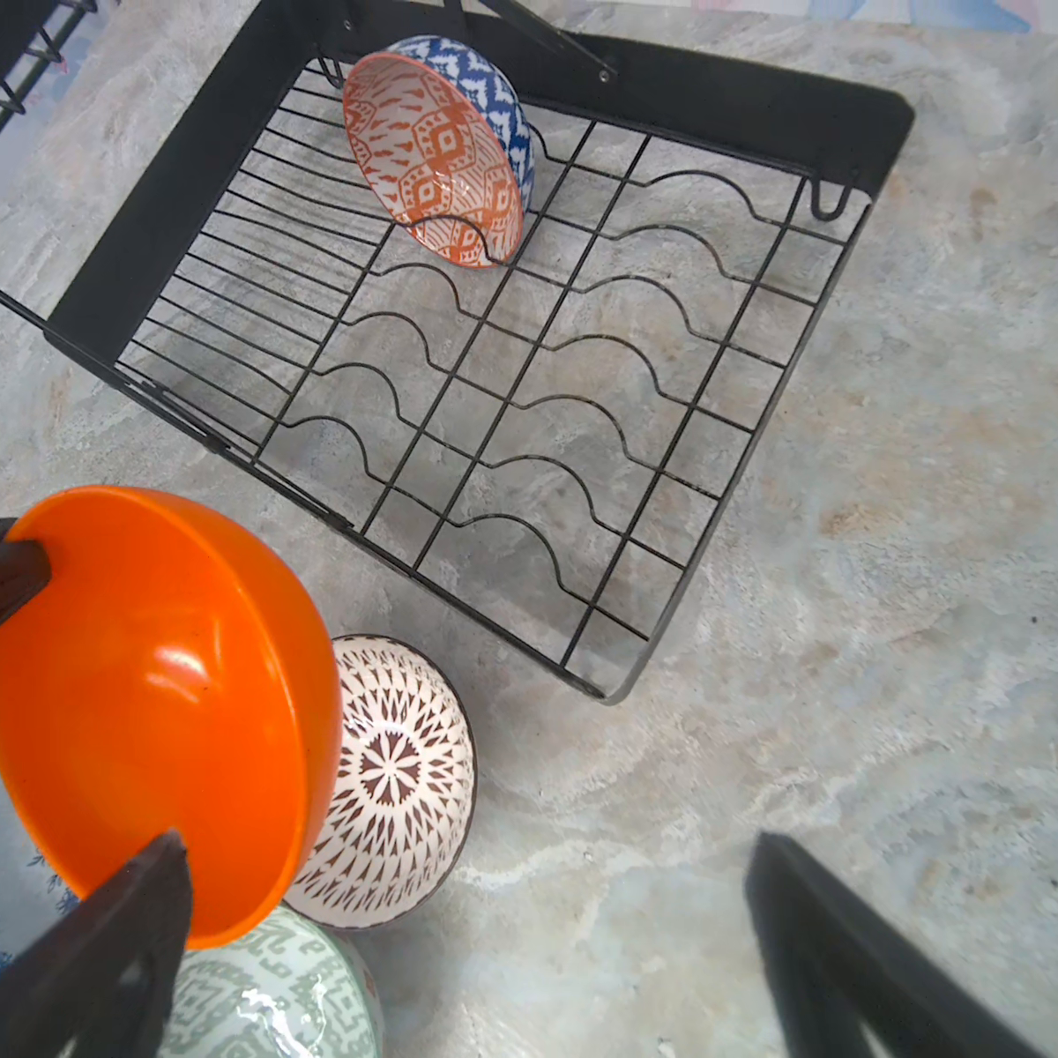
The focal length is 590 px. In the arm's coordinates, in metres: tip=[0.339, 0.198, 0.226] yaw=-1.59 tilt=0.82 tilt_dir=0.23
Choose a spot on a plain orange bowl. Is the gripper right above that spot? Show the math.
Plain orange bowl: pixel (160, 677)
Where the gripper would land: (577, 781)
Gap right in the image: about -0.110 m
Gap up in the image: about 0.035 m
Image right, in the arm's axes = (cos(yaw), sin(yaw)) = (cos(-1.59), sin(-1.59)) = (-0.019, -1.000)
Image up, in the arm's axes = (-sin(yaw), cos(yaw)) = (1.000, -0.019)
Move = gap right * image right + gap up * image up = -0.110 * (-0.019, -1.000) + 0.035 * (1.000, -0.019) = (0.037, 0.109) m
Target = tip + move = (0.339, 0.198) + (0.037, 0.109) = (0.376, 0.307) m
Distance to move = sqrt(0.037^2 + 0.109^2) = 0.115 m
Lined up (within 0.02 m)? 0.115 >= 0.02, so no
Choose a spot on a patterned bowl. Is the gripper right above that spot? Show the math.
Patterned bowl: pixel (436, 122)
Where the gripper would land: (577, 781)
Gap right in the image: about -0.057 m
Gap up in the image: about 0.342 m
Image right, in the arm's axes = (cos(yaw), sin(yaw)) = (cos(-1.59), sin(-1.59)) = (-0.019, -1.000)
Image up, in the arm's axes = (-sin(yaw), cos(yaw)) = (1.000, -0.019)
Move = gap right * image right + gap up * image up = -0.057 * (-0.019, -1.000) + 0.342 * (1.000, -0.019) = (0.343, 0.051) m
Target = tip + move = (0.339, 0.198) + (0.343, 0.051) = (0.682, 0.249) m
Distance to move = sqrt(0.343^2 + 0.051^2) = 0.347 m
Lined up (within 0.02 m)? 0.347 >= 0.02, so no
